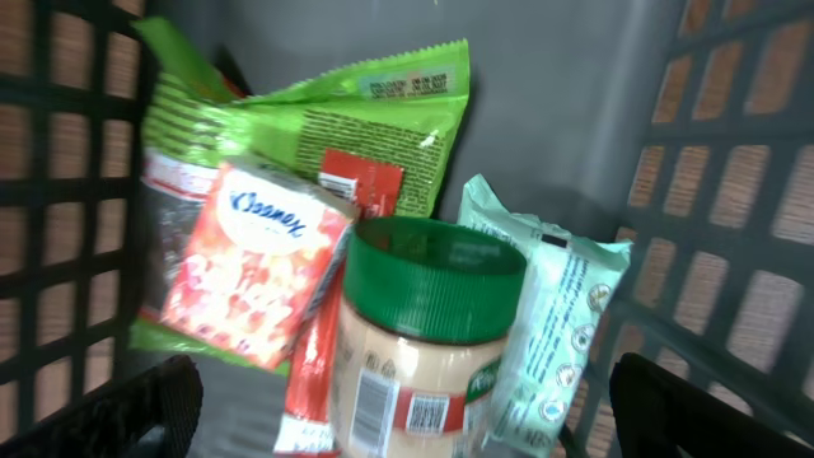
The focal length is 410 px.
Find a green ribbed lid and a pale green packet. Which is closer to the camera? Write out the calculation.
Green ribbed lid: pixel (434, 274), depth: about 12.6 cm
Pale green packet: pixel (575, 271), depth: about 17.1 cm
Depths: 12.6 < 17.1
Closer to the camera: green ribbed lid
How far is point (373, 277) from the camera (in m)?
0.135
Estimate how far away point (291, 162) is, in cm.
17.5
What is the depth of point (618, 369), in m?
0.091
